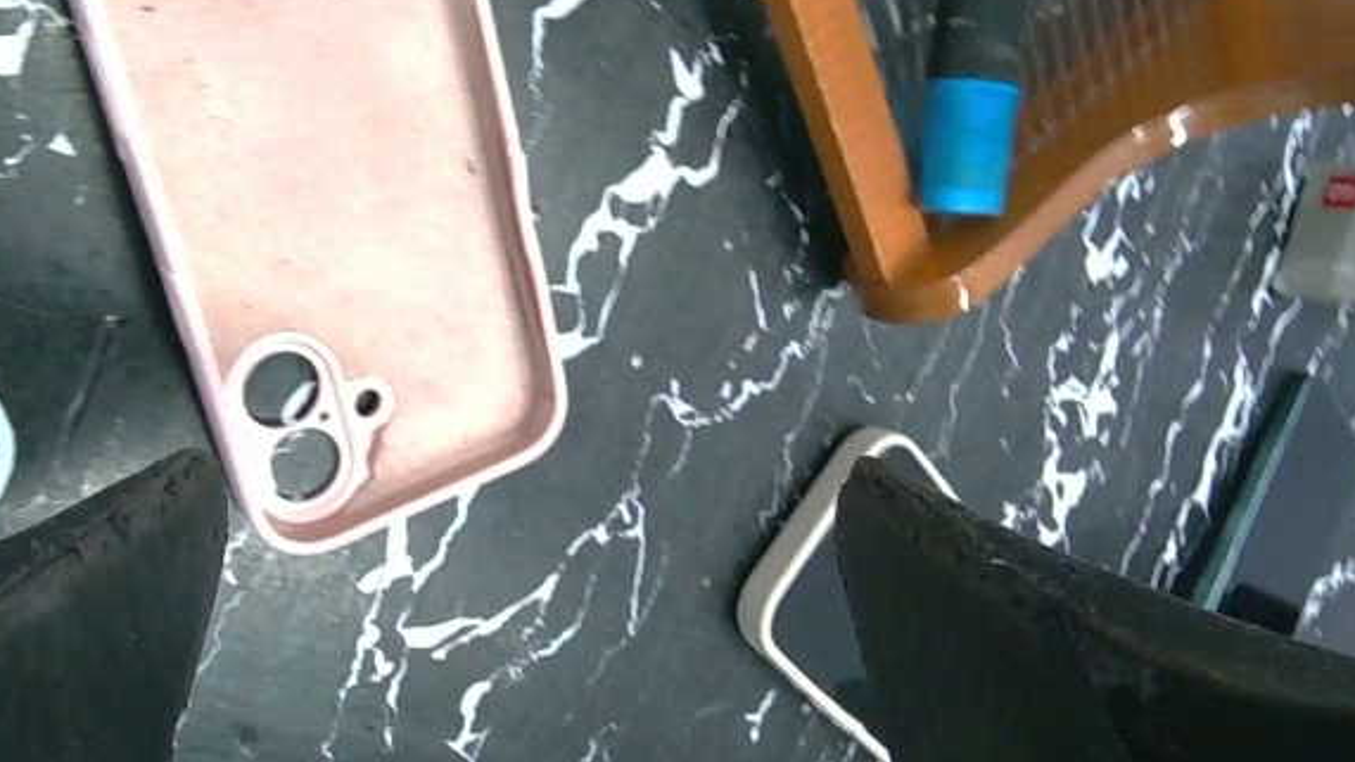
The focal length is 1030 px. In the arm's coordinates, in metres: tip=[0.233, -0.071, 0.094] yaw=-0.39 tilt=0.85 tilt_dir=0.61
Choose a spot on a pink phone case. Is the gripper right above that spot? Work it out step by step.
Pink phone case: pixel (293, 134)
Going straight down, the gripper lands at: (340, 380)
Gap right in the picture ≈ -0.009 m
Gap up in the picture ≈ 0.050 m
Picture right, in the arm's axes = (cos(yaw), sin(yaw)) = (cos(-0.39), sin(-0.39)) = (0.925, -0.380)
Picture up, in the arm's axes = (-sin(yaw), cos(yaw)) = (0.380, 0.925)
Move = gap right × picture right + gap up × picture up = -0.009 × (0.925, -0.380) + 0.050 × (0.380, 0.925) = (0.011, 0.050) m
New position = tip + move = (0.233, -0.071) + (0.011, 0.050) = (0.244, -0.021) m
Length of the move = √(0.011² + 0.050²) = 0.051 m
Lined up (within 0.02 m)? 0.051 ≥ 0.02, so no
